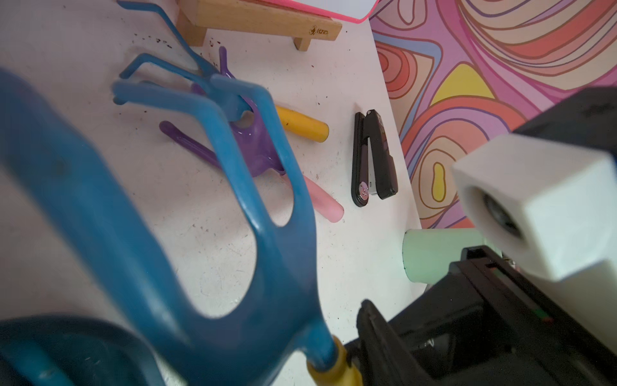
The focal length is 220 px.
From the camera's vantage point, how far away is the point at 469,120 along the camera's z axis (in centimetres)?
47.0

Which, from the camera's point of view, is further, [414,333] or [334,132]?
[334,132]

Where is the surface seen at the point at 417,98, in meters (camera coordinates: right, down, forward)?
(0.264, -0.208, 0.527)

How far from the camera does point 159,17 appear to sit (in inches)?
7.13

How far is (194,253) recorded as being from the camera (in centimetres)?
17.6

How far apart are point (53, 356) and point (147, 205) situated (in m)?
0.088

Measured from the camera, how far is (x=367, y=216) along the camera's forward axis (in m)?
0.368

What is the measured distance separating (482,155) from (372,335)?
71 mm

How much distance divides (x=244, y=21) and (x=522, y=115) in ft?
1.706

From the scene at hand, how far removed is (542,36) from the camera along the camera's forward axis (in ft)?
1.227

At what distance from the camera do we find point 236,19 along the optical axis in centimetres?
17.7

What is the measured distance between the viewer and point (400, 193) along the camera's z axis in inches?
18.68

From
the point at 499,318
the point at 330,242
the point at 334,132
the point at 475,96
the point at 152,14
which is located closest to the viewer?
the point at 499,318

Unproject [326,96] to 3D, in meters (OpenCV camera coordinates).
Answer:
(0.026, -0.135, 0.333)

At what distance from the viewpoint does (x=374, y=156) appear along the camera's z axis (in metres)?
0.342

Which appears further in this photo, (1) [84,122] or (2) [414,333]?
(1) [84,122]

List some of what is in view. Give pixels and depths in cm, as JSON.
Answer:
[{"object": "pink handle", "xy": [326, 202], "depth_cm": 26.9}]

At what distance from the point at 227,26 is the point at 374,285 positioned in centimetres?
36.9
